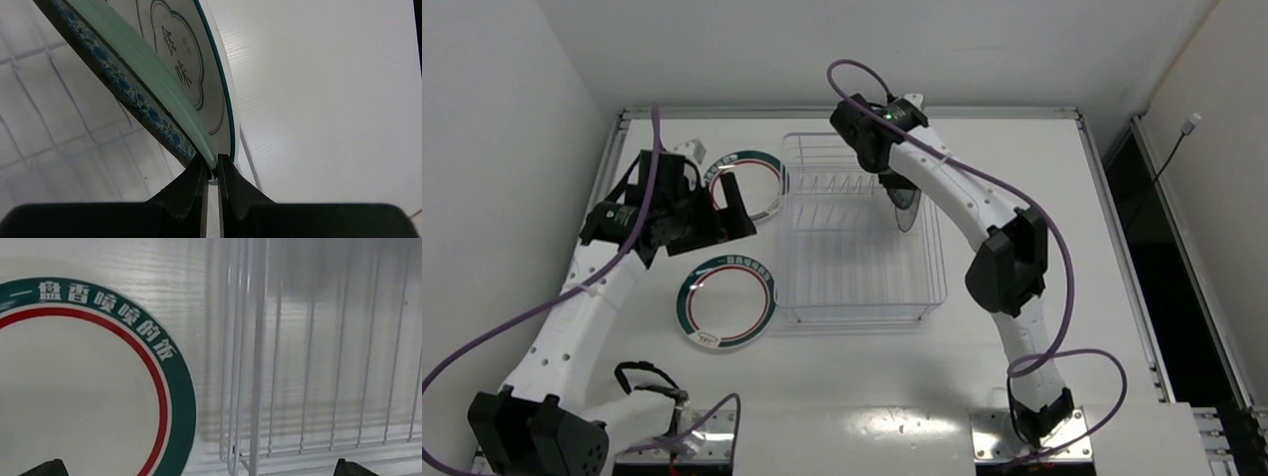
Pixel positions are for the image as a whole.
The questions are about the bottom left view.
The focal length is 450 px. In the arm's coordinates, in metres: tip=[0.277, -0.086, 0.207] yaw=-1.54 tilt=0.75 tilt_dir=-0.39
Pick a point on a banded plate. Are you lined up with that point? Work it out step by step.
Banded plate: at (41, 401)
Where the gripper would land, going straight down: (112, 389)
Gap right in the picture ≈ -0.049 m
Gap up in the picture ≈ -0.006 m
Picture right, in the arm's axes = (cos(yaw), sin(yaw)) = (cos(-1.54), sin(-1.54)) = (0.031, -1.000)
Picture up, in the arm's axes = (-sin(yaw), cos(yaw)) = (1.000, 0.031)
Move = gap right · picture right + gap up · picture up = -0.049 · (0.031, -1.000) + (-0.006) · (1.000, 0.031) = (-0.008, 0.049) m
New position = tip + move = (0.277, -0.086) + (-0.008, 0.049) = (0.269, -0.037) m
Distance to move = √((-0.008)² + 0.049²) = 0.050 m
Lined up (within 0.02 m)? 0.050 ≥ 0.02, so no
